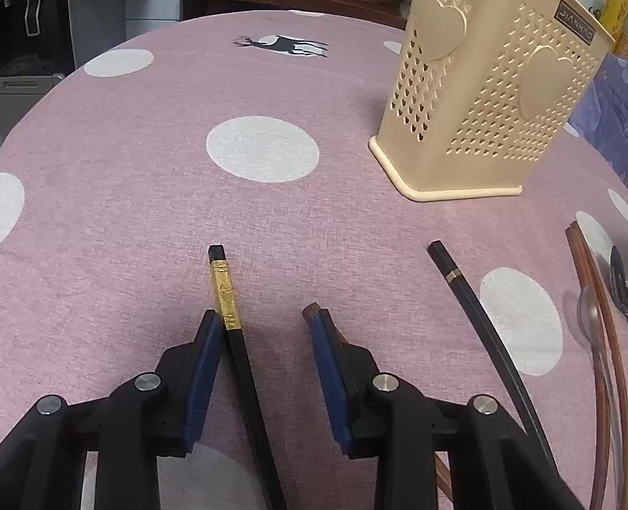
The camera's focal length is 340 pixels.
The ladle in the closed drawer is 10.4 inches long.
Next: depth of pixel (248, 340) minus depth of pixel (113, 403). Use centimeters.

6.4 cm

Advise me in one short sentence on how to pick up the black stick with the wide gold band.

Close the fingers gently across its narrow width so it doesn't roll or slip.

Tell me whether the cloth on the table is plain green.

No, it isn't.

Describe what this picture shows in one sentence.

A black two-fingered gripper is over a pinkish cloth with white spots, where chopsticks, spoons and a cream perforated holder are laid out.

Check which of pixel (154, 50) and the black chopstick seen at (248, 376) is farther from the camera.

pixel (154, 50)

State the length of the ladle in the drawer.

The ladle is 10.4 inches long.

